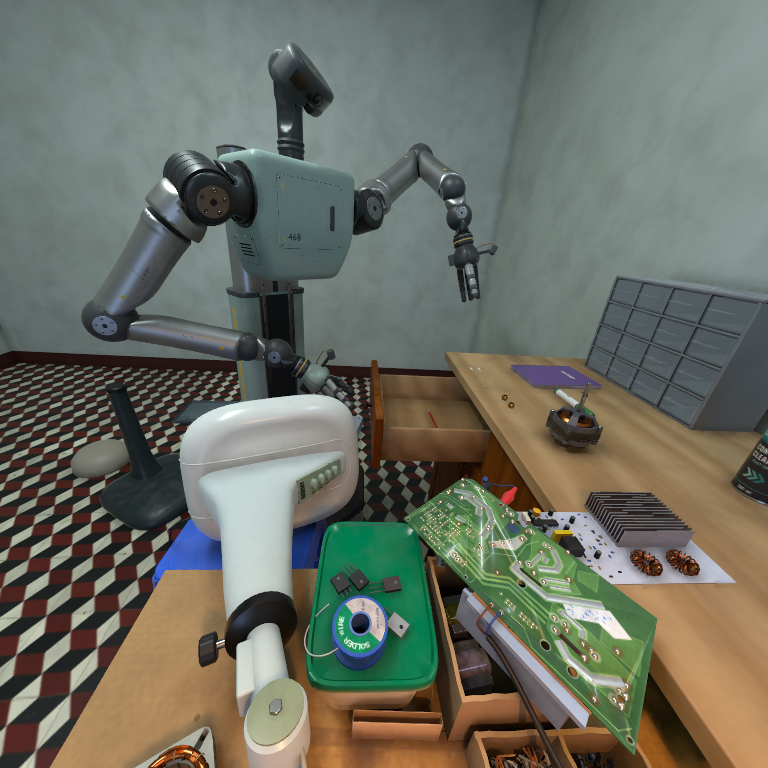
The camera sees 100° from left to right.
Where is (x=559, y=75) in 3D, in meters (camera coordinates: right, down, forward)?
(0.888, -1.561, 1.609)

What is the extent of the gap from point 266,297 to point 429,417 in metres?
0.637

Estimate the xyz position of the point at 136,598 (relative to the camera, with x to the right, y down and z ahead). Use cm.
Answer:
(-79.9, 69.3, 102.6)

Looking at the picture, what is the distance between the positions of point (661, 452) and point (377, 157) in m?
2.245

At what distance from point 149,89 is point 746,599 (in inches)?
121.06

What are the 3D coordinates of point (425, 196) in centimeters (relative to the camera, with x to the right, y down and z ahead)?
(28.6, -129.1, 218.9)

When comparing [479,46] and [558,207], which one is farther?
[479,46]

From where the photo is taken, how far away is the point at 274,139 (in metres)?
2.006

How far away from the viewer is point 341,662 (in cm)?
30.4

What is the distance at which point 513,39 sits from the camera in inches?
73.71

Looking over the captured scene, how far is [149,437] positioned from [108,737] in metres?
1.807

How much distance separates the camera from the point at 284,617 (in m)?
0.337

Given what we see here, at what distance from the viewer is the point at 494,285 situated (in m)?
2.288

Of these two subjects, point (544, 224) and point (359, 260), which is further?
point (359, 260)

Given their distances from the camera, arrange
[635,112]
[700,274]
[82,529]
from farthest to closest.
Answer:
[82,529]
[635,112]
[700,274]

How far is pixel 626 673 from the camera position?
0.271 metres

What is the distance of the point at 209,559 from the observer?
2.115 ft

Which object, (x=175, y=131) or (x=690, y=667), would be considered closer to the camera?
(x=690, y=667)

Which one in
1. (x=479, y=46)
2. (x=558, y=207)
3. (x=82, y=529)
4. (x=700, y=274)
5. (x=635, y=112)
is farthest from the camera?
(x=479, y=46)

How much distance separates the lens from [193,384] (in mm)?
2392

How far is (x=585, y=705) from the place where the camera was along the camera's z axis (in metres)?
0.251

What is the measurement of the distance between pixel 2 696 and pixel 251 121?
105.32 inches

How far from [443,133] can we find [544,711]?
2.604 meters
